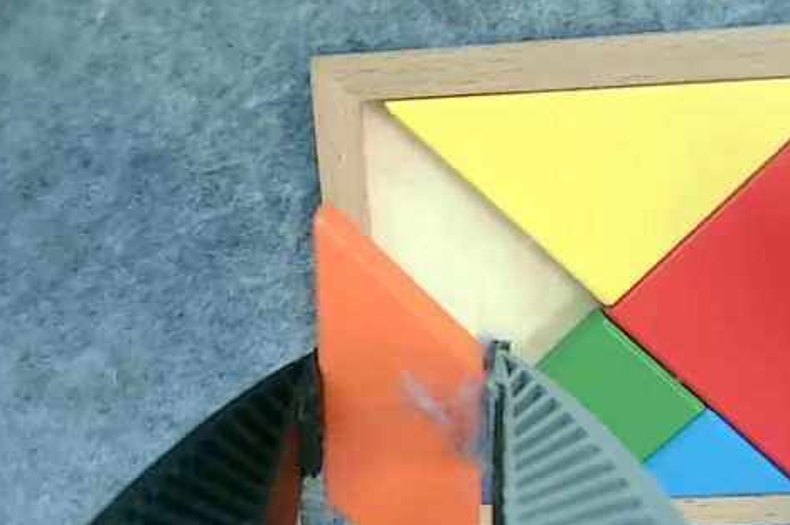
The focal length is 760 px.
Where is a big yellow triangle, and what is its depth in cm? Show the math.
Position in the image: (607, 174)
Endpoints: (618, 87), (630, 287)
Apparent span = √((630 - 618)² + (287 - 87)²) = 200 px
Real span ≈ 4.4 cm
Distance = focal length × real span / apparent span = 760 × 4.4 / 200 = 16.7 cm
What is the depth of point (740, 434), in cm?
18.3
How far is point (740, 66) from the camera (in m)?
0.157
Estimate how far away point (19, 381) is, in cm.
19.5
